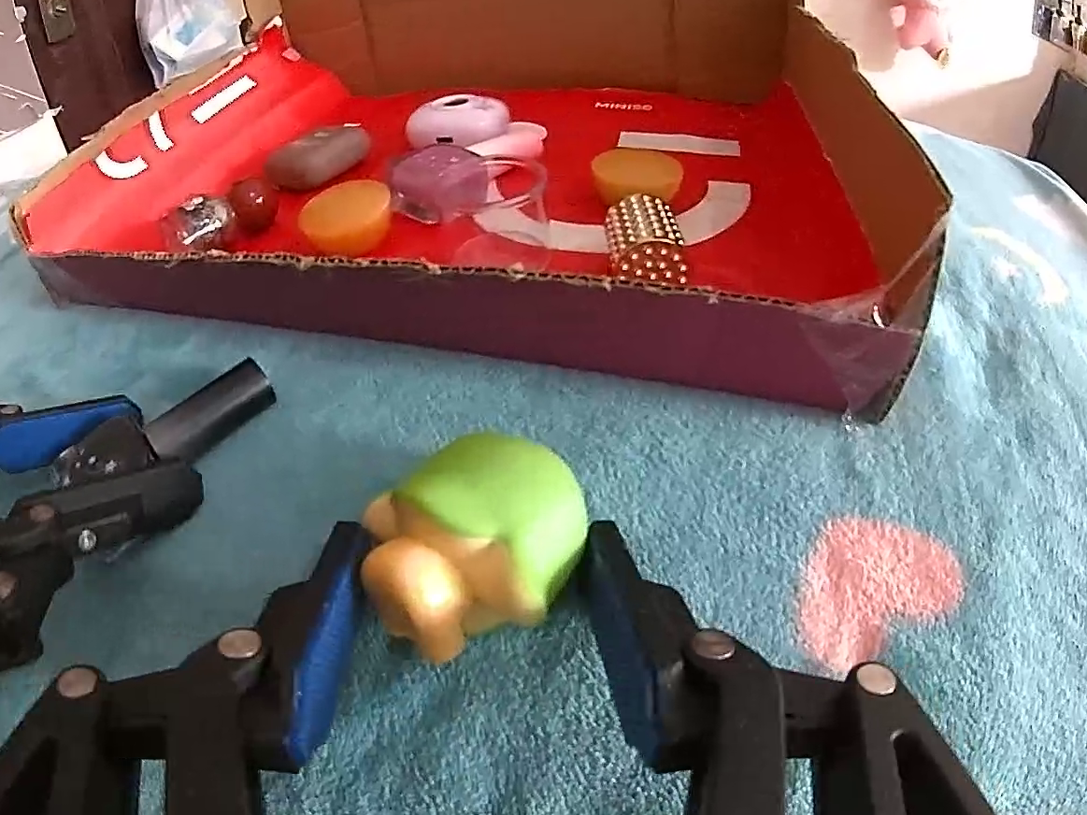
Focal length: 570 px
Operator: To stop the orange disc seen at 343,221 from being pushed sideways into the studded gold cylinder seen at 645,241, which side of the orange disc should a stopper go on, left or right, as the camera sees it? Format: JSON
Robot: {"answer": "right"}
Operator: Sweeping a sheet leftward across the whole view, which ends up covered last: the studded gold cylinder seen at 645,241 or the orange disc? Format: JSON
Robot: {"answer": "the orange disc"}
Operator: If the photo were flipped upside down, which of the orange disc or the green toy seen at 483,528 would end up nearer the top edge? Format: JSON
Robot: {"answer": "the green toy"}
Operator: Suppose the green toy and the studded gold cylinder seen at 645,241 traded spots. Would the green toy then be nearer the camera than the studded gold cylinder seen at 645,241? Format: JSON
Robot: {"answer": "no"}
